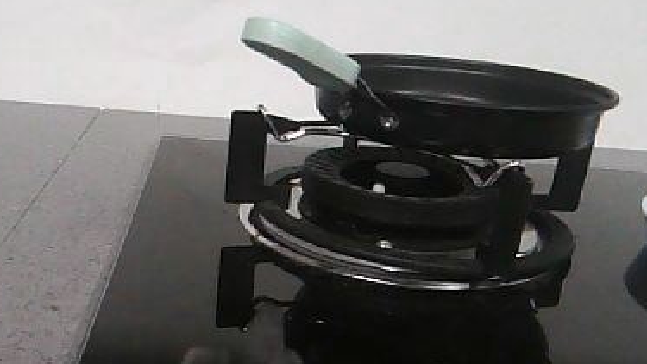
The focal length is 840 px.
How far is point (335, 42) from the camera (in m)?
0.712
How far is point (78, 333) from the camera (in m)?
0.344
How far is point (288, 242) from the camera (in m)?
0.427
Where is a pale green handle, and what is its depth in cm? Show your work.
Pixel: (321, 64)
Edge pixels: (246, 24), (355, 84)
Apparent size = √((355 − 246)² + (84 − 24)²) = 124 px
Physical size ≈ 5.7 cm
Distance = focal length × physical size ÷ apparent size = 840 × 5.7 ÷ 124 = 38.6 cm
